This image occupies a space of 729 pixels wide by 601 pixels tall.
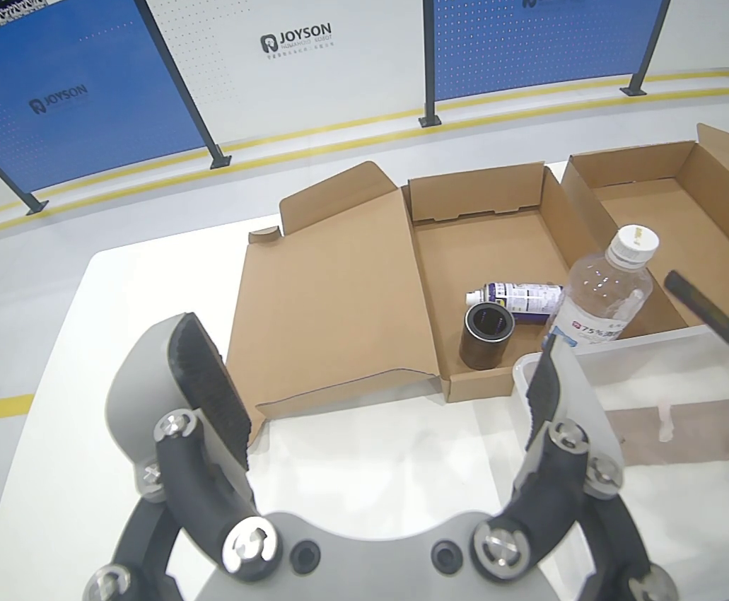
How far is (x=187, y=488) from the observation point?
0.074 meters

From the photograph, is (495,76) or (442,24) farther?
(495,76)

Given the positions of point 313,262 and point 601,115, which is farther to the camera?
point 601,115

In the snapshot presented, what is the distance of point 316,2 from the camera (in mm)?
1812

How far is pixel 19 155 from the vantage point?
2.255 metres

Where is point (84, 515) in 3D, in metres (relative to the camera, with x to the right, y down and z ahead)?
(-0.321, 0.244, 0.362)

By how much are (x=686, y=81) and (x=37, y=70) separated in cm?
418.9

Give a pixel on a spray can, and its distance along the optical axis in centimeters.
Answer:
(517, 298), 39.3 centimeters

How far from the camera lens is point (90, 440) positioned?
1.370 feet

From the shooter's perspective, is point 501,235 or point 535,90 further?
point 535,90

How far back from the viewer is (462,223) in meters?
0.536

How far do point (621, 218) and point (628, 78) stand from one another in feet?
8.868

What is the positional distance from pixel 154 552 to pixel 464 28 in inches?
101.16

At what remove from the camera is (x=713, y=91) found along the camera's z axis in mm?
2113

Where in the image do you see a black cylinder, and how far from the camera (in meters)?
(485, 340), 0.338 meters

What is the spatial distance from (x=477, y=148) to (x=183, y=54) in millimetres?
1778

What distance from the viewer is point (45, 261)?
81.04 inches

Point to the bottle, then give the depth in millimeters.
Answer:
[602, 298], 275 millimeters

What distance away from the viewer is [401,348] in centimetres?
36.1

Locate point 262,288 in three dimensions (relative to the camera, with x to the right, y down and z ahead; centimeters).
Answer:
(-15.1, -1.8, 51.0)
